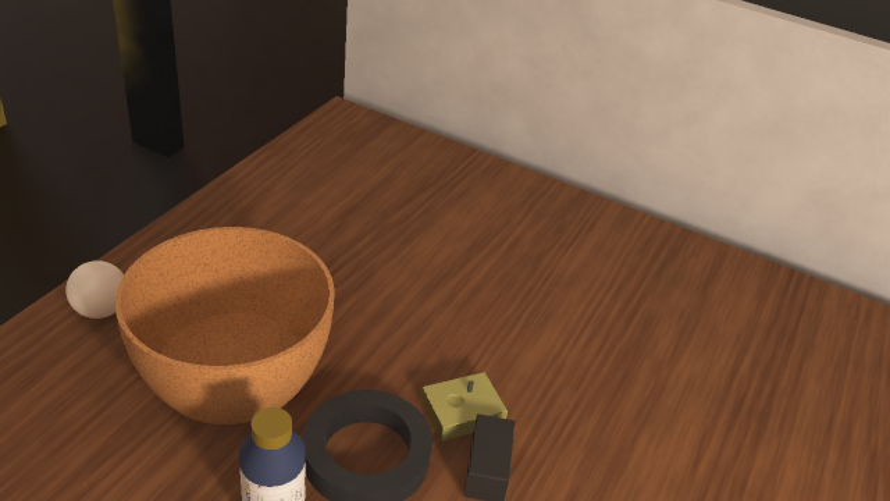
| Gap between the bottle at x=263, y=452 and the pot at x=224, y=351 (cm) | 4.6cm |
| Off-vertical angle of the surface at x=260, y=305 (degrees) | 25° |
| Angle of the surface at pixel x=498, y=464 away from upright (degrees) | 90° |
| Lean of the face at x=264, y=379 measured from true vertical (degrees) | 5° |
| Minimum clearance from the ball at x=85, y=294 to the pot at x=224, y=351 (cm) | 4.3cm |
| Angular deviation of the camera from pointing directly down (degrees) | 51° |
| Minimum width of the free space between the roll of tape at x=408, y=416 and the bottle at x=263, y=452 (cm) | 1.3cm |
